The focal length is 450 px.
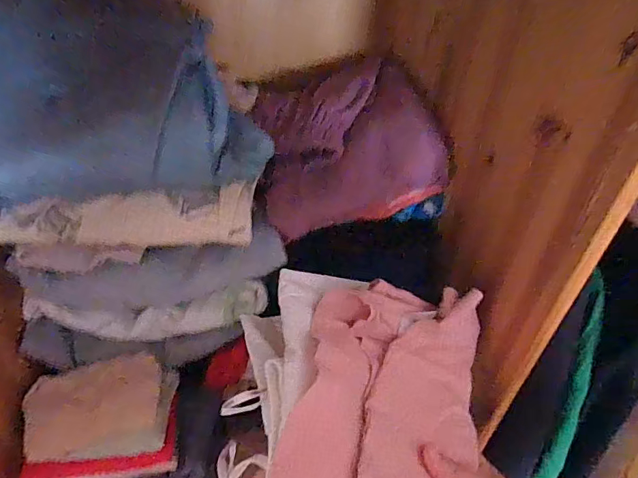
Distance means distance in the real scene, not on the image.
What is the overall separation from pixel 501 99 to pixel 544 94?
5.4 cm

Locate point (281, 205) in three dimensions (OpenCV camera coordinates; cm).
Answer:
(-4.0, -3.7, 48.2)

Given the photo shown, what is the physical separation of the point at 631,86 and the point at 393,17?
1.414ft

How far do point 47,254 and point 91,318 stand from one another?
0.335 ft

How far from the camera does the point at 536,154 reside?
348mm

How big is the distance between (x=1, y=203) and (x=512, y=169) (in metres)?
0.437

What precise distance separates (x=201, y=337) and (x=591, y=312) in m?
0.412

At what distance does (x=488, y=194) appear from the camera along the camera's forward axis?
1.365 ft

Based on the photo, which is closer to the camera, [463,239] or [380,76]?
[463,239]

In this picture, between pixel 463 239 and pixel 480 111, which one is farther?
pixel 463 239

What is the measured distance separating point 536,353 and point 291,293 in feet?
0.712

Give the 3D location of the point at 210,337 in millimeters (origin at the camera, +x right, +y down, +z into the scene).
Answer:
(-125, 114, 515)

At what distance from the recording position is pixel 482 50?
407 mm

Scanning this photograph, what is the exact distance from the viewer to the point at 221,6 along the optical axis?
0.589m

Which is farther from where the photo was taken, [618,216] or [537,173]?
[537,173]

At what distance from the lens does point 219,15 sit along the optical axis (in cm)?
59.4

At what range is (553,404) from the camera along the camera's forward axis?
0.469 metres

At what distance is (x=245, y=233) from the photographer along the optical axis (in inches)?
16.15

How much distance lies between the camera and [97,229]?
0.384 metres

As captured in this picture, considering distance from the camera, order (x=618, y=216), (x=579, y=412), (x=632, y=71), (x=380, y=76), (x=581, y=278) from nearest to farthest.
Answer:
(x=632, y=71) < (x=618, y=216) < (x=581, y=278) < (x=579, y=412) < (x=380, y=76)

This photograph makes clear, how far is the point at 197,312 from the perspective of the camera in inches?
19.38

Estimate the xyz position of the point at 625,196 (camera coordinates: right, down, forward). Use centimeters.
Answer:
(19.1, -2.7, 27.8)

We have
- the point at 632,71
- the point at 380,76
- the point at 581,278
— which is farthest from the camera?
the point at 380,76
